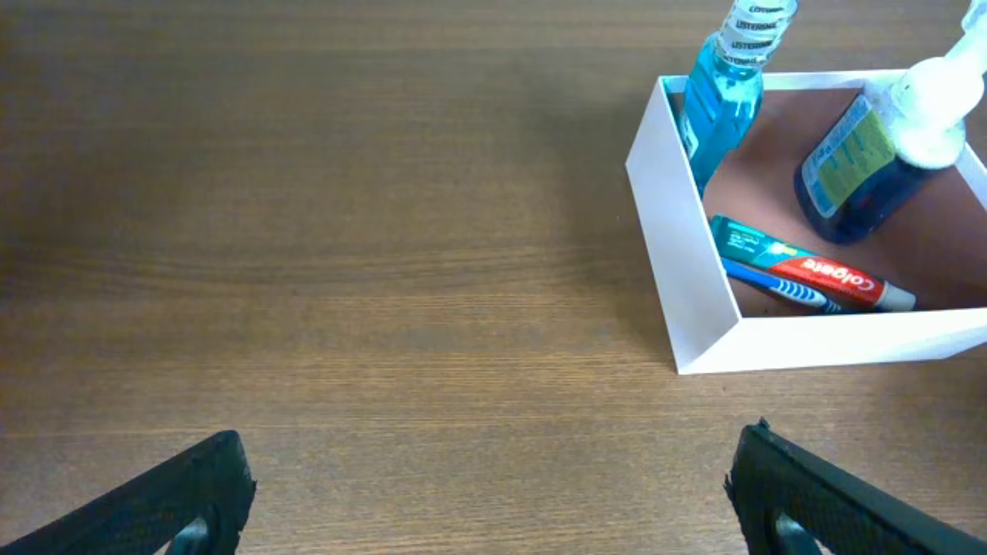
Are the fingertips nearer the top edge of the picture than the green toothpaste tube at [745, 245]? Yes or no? No
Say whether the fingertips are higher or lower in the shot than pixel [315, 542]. Higher
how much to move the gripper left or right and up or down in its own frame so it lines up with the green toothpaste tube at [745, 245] Right by 191 millimeters; down by 73 millimeters
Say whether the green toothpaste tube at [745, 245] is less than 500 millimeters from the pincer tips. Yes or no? Yes
